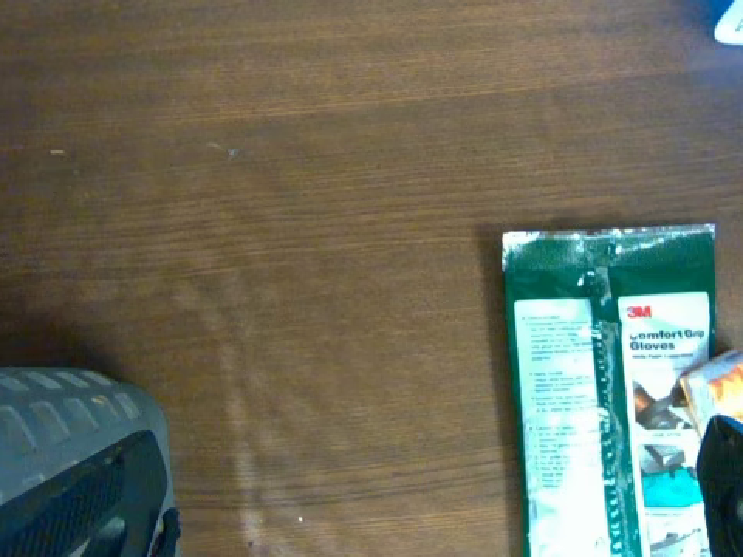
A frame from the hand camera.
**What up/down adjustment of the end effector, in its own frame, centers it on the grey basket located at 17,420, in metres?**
down 0.082 m

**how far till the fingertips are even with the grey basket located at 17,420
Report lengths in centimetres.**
around 10.1 cm

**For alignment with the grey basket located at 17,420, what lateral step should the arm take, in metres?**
left 0.180 m

